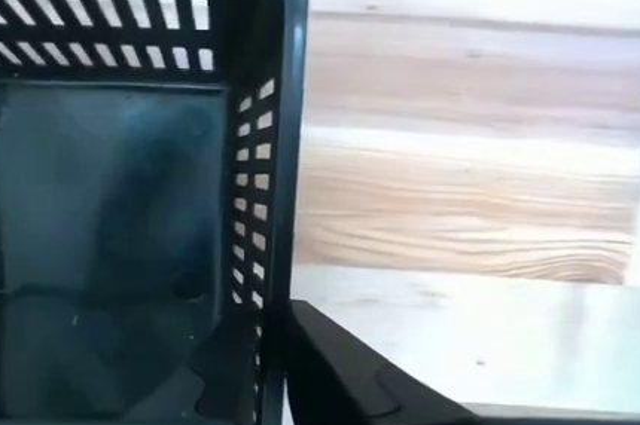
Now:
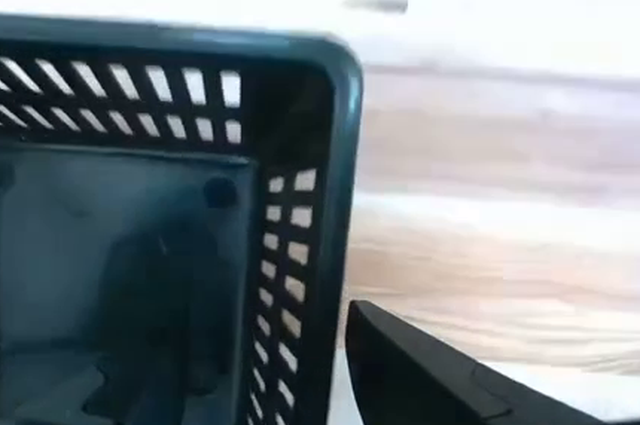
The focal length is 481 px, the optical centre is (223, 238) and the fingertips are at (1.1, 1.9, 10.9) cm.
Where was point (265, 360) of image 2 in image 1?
[241, 280]
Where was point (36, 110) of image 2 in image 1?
[29, 45]
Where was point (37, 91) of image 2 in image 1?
[31, 24]
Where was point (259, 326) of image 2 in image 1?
[235, 252]
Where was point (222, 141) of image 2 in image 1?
[196, 69]
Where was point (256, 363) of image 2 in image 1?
[234, 285]
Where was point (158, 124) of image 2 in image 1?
[139, 54]
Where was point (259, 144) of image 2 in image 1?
[229, 70]
